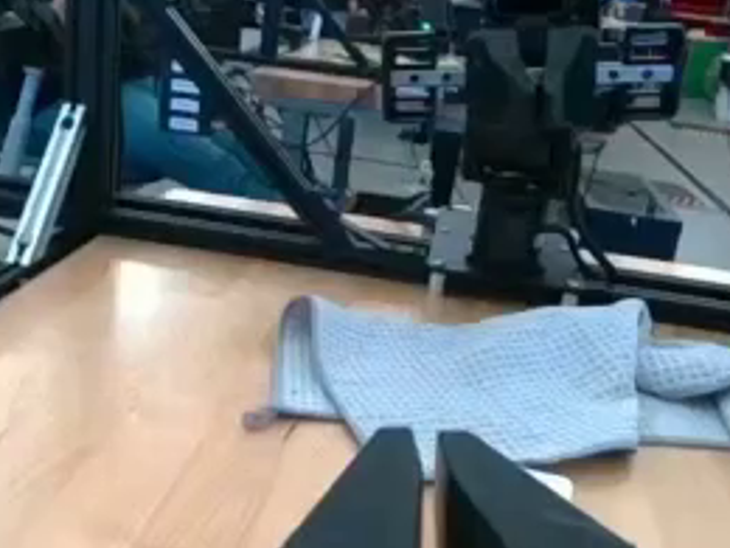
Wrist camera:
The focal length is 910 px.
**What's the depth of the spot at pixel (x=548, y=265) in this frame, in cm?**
roughly 76.5 centimeters

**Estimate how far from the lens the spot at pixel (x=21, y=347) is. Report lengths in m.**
roughly 0.556 meters

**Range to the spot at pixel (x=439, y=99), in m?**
roughly 0.610 meters

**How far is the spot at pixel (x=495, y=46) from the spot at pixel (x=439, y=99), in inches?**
roughly 2.0 inches

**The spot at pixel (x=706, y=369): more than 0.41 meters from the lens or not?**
yes

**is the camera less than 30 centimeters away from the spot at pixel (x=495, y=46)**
no

